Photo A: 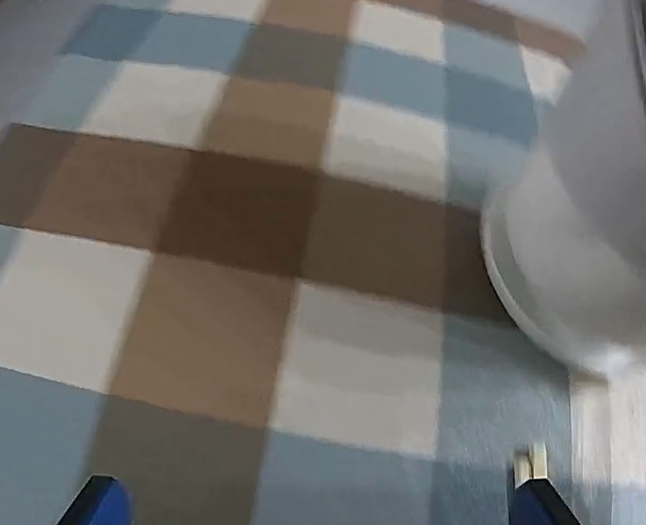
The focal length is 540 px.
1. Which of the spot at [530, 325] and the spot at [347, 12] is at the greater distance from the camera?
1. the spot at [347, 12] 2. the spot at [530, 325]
1. the spot at [347, 12]
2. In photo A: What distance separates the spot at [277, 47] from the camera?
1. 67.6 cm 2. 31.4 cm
2. 31.4 cm
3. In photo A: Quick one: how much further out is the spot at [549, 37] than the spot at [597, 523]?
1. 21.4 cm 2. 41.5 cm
1. 21.4 cm
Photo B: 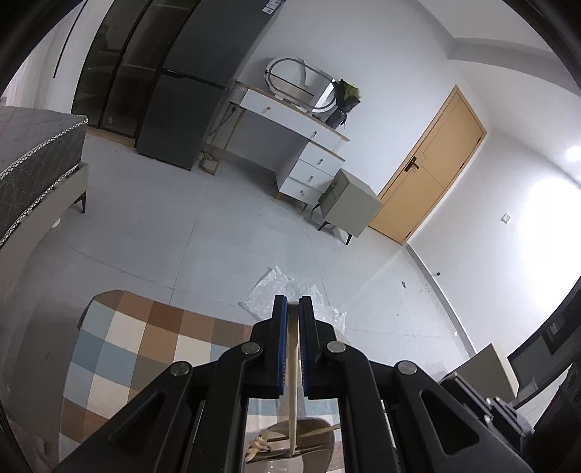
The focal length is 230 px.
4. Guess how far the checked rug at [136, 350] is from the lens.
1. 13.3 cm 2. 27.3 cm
2. 27.3 cm
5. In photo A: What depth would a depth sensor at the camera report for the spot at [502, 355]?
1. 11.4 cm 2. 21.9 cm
2. 21.9 cm
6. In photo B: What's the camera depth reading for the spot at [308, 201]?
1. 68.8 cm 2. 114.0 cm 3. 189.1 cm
3. 189.1 cm
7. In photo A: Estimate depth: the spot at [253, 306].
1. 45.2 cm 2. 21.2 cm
2. 21.2 cm
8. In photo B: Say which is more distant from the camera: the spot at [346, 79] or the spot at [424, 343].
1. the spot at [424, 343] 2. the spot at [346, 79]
2. the spot at [346, 79]
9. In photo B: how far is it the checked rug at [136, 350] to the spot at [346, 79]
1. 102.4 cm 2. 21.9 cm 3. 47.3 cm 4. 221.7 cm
4. 221.7 cm
